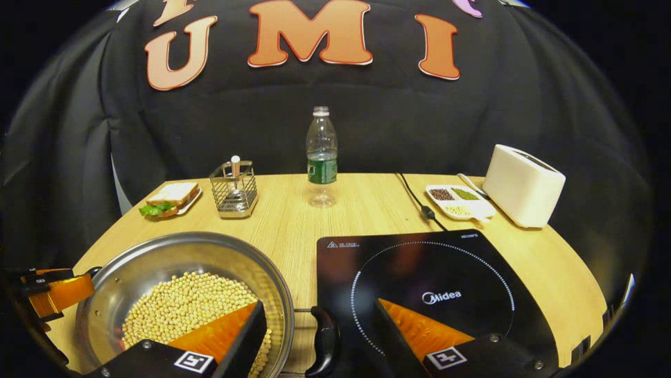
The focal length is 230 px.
- What depth does the camera see the spot at column 335, row 299 at, in inches? A rough figure will do.
- 8 inches
- What's the length of the vector from the spot at column 223, row 228 to the spot at column 335, row 299, in inches? A rough figure will do.
- 11 inches
- How far does the spot at column 223, row 228 lie from the point of view of this shot, in inches? A rough figure will do.
- 15 inches
- The spot at column 191, row 327 and the spot at column 172, row 120: which is further from the camera?
- the spot at column 172, row 120
